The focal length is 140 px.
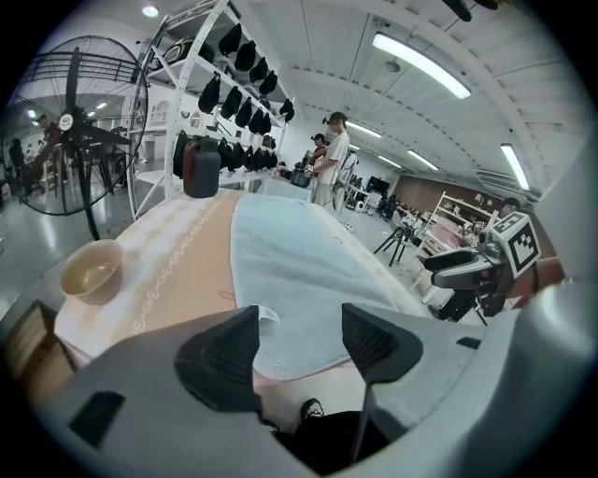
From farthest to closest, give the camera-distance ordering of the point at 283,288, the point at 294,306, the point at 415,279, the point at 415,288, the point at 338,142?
the point at 415,279 → the point at 415,288 → the point at 338,142 → the point at 283,288 → the point at 294,306

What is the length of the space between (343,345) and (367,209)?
232.77 inches

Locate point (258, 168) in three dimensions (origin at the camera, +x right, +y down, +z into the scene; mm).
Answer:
(-517, -840, 1592)

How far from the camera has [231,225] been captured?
1.166ft

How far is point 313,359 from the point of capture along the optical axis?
14.2 centimetres

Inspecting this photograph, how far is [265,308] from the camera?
0.182 meters

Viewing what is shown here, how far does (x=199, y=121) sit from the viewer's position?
281.8 cm

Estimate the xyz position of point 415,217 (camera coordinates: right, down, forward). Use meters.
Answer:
(4.505, -0.785, 4.636)

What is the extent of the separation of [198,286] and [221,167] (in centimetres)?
115.7

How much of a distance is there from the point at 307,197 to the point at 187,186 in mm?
1505

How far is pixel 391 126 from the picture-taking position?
2997 millimetres

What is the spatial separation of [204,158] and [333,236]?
0.519 m

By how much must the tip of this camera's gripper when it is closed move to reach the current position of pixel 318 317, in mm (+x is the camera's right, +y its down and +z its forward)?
(19, 70, 87)

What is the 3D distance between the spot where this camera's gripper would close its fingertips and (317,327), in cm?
10.8

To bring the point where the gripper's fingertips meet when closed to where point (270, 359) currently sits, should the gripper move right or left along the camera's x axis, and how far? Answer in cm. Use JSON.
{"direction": "left", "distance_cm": 4.3}

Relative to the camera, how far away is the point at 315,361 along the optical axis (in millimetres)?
140

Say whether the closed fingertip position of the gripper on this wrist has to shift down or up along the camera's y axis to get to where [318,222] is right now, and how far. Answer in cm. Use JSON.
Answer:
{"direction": "up", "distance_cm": 11.0}

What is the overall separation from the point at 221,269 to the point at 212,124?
4.989 metres

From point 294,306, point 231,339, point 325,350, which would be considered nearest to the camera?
point 231,339

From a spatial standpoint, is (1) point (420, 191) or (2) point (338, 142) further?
(1) point (420, 191)

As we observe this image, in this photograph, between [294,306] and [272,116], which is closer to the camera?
[294,306]

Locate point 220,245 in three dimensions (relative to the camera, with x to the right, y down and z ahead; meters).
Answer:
(-0.171, 0.017, 0.281)

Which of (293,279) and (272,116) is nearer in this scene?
(293,279)

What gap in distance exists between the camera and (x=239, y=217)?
407 mm

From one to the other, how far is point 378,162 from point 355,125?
7.592 ft

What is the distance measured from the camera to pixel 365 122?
11.533 ft

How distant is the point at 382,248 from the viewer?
8.613ft
